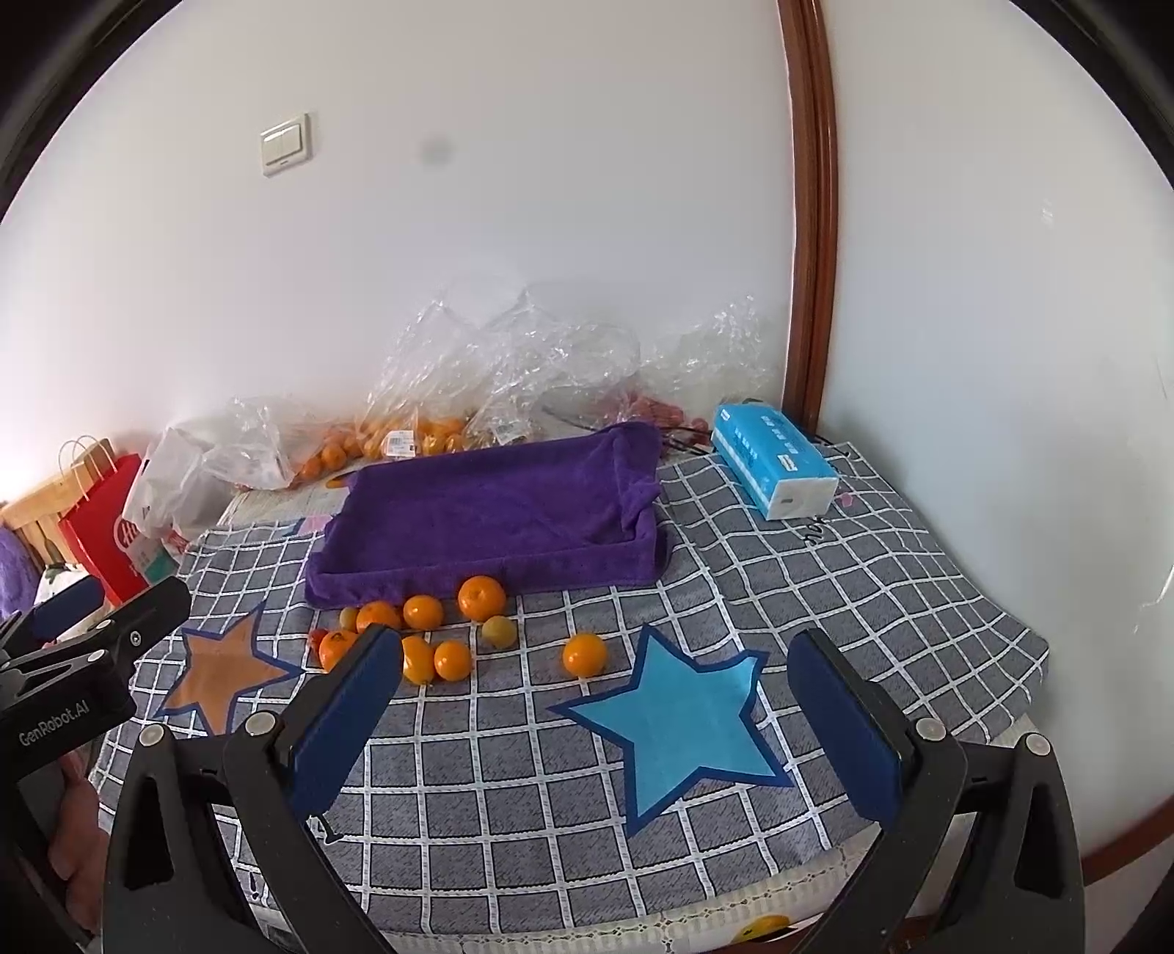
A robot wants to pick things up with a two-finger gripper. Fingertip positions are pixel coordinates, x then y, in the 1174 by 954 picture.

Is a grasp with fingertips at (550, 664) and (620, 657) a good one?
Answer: Yes

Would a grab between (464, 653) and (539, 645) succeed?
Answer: No

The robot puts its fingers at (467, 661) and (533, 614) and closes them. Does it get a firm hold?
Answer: No

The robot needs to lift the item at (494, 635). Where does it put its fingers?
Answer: [[473, 644], [528, 627]]

